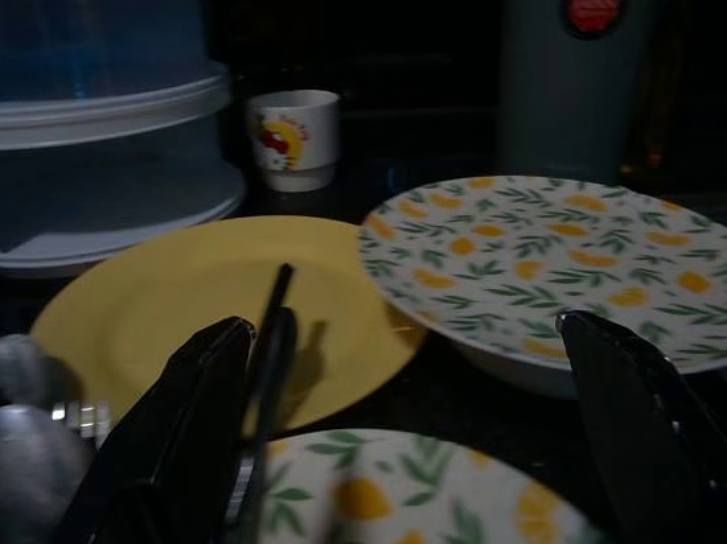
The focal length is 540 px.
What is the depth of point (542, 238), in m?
0.295
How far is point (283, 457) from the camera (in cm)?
19.9
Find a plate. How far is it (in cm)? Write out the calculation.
Location: (348, 487)
Edge pixels: (267, 488), (545, 488)
Apparent size = 545 - 267 = 278 px
Real size ≈ 9.5 cm
Depth = focal length × real size / apparent size = 540 × 9.5 / 278 = 18.5 cm
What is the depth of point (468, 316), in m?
0.229
